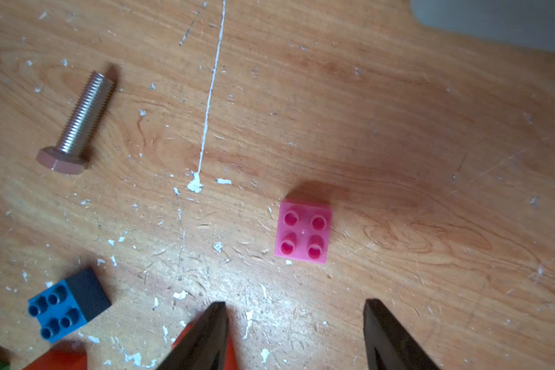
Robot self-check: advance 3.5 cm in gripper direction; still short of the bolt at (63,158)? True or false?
True.
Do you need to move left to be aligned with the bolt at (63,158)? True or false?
True.
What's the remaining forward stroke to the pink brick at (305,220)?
5.2 cm.
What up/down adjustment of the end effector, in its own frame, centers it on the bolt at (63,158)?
Up by 3.4 cm.
